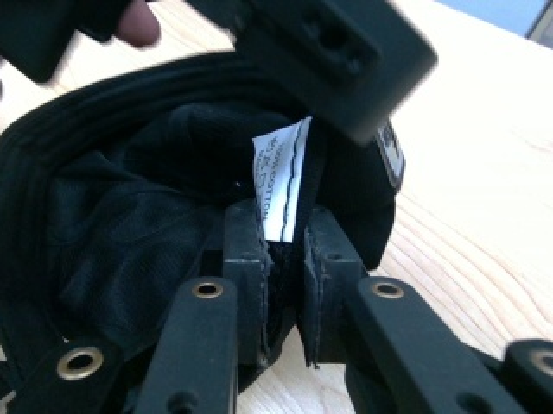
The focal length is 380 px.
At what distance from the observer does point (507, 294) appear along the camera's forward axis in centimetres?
21.1

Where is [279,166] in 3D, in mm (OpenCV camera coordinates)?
(0, -10, 95)

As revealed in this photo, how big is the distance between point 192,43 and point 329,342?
1.139ft

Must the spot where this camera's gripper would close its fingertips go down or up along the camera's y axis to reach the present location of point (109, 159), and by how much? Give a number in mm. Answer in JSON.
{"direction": "up", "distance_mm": 33}

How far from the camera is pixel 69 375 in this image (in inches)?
2.00

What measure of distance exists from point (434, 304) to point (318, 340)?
14.1 cm

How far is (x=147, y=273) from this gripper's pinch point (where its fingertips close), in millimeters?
81

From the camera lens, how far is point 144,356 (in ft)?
0.19

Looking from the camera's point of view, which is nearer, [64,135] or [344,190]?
[344,190]

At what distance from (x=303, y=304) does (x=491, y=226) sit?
0.20 m

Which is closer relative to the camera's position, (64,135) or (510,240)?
(64,135)

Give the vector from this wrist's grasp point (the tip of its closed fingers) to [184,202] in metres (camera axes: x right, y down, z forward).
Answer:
(-0.046, -0.009, 0.079)

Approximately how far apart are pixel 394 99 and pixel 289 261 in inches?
1.65

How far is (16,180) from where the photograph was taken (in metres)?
0.17

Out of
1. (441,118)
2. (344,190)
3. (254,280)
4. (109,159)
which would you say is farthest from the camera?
(441,118)

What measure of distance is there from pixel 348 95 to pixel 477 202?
23.0 centimetres

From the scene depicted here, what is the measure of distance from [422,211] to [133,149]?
0.584ft

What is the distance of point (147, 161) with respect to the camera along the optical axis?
0.647 feet

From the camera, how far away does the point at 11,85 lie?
279 millimetres

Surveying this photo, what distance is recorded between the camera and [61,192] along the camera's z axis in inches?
7.40

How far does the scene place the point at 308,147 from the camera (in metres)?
0.09

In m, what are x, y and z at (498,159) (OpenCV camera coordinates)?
(0.163, -0.035, 0.292)

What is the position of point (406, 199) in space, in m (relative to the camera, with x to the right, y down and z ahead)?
(0.083, -0.005, 0.250)

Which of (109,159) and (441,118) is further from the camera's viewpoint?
(441,118)

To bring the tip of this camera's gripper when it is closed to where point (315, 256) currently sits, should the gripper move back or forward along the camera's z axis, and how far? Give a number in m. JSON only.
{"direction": "back", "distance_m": 0.032}

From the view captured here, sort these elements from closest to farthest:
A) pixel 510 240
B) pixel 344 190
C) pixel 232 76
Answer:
pixel 344 190
pixel 232 76
pixel 510 240

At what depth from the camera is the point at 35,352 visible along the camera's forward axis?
0.447ft
